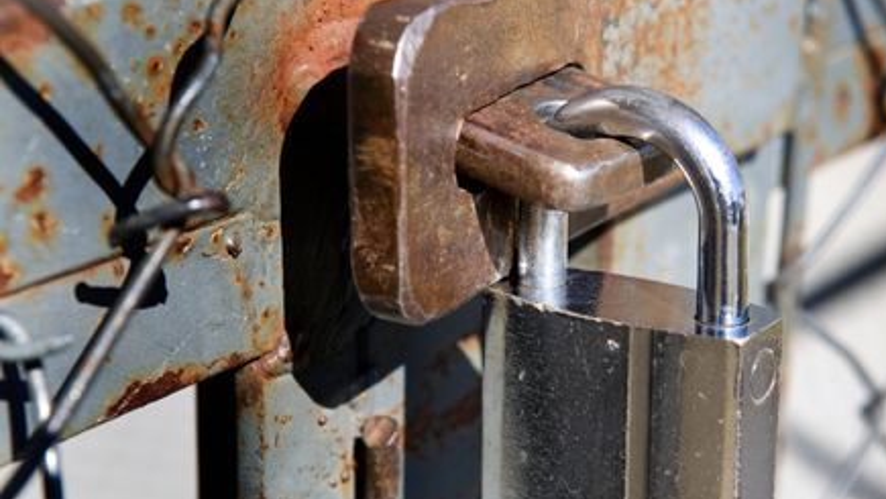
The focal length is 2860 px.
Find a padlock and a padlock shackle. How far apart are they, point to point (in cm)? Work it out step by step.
Padlock: at (634, 422), depth ~ 44.4 cm
Padlock shackle: at (699, 176), depth ~ 43.6 cm
Offset across the image ~ 3.9 cm
Depth offset = 44.4 - 43.6 = 0.8 cm
Distance = sqrt(offset across the image**2 + depth offset**2) = sqrt(3.9**2 + 0.8**2) = 4.0 cm
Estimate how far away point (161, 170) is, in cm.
39.7
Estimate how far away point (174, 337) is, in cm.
42.6
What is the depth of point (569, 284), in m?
0.455
